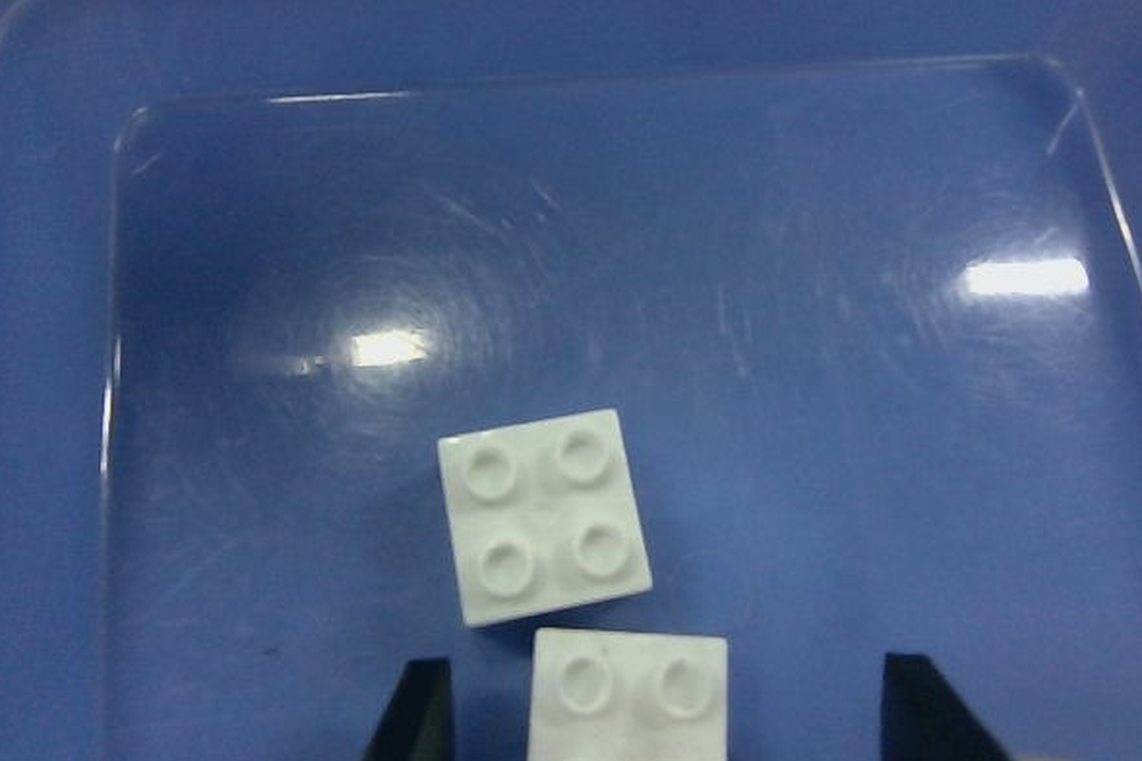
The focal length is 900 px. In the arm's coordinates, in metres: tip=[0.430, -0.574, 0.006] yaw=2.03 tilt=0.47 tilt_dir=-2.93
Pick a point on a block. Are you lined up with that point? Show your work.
Block: at (544, 525)
Where the gripper would land: (664, 694)
Error right in the image ≈ -0.022 m
Error up in the image ≈ 0.027 m
Image right, in the arm's axes = (cos(yaw), sin(yaw)) = (cos(2.03), sin(2.03)) = (-0.443, 0.896)
Image up, in the arm's axes = (-sin(yaw), cos(yaw)) = (-0.896, -0.443)
Move = error right × image right + error up × image up = -0.022 × (-0.443, 0.896) + 0.027 × (-0.896, -0.443) = (-0.014, -0.032) m
Goal = tip + move = (0.430, -0.574) + (-0.014, -0.032) = (0.416, -0.606) m
Distance to move = √((-0.014)² + (-0.032)²) = 0.035 m
Lined up (within 0.02 m)? 0.035 ≥ 0.02, so no
